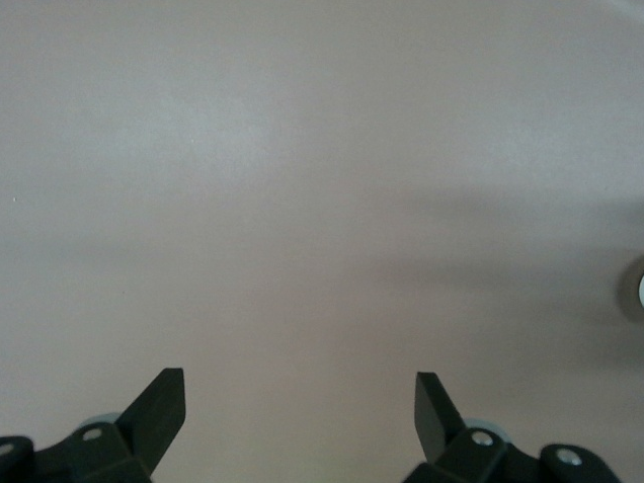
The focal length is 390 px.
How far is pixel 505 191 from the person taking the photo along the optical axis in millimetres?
551

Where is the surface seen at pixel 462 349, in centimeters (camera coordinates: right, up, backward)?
(21.5, -16.6, -59.6)

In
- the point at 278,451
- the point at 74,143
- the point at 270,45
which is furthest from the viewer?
the point at 278,451

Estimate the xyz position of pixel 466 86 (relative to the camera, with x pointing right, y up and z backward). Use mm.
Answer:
(195, 209, -528)

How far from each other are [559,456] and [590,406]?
65.8cm

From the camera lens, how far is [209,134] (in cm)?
55.5

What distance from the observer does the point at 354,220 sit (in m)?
0.57

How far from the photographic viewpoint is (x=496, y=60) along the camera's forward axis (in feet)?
1.71

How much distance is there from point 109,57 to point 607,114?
0.68m

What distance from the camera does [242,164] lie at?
0.56 metres

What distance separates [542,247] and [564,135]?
15.8cm

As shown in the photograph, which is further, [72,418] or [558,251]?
[72,418]

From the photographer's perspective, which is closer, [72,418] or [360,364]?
[360,364]

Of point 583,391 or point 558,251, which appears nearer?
point 558,251

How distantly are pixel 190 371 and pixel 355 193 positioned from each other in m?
0.38

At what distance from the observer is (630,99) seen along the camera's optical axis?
0.52 m

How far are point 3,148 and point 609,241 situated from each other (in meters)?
0.89

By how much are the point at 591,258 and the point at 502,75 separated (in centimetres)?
29.2

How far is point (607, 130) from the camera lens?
1.736ft

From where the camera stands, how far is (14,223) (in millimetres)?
590

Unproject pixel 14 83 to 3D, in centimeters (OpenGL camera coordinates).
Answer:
(-43.0, 22.1, -55.2)

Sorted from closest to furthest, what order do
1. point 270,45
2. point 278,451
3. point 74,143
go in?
point 270,45, point 74,143, point 278,451

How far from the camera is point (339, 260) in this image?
22.82 inches
